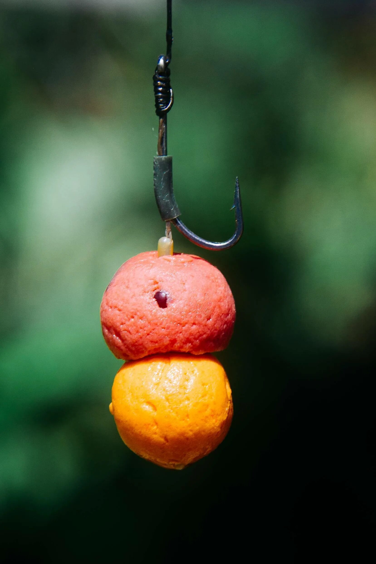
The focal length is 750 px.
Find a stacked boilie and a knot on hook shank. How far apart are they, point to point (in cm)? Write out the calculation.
Stacked boilie: pixel (170, 356), depth ≈ 8.9 cm
Knot on hook shank: pixel (162, 87), depth ≈ 9.1 cm
Gap in the image plane ≈ 3.3 cm
Depth gap = 9.1 − 8.9 = 0.2 cm
Distance = √(gap in the image plane² + depth gap²) = √(3.3² + 0.2²) = 3.3 cm
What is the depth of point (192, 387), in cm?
8.6
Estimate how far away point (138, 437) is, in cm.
8.7
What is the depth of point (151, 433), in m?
0.086
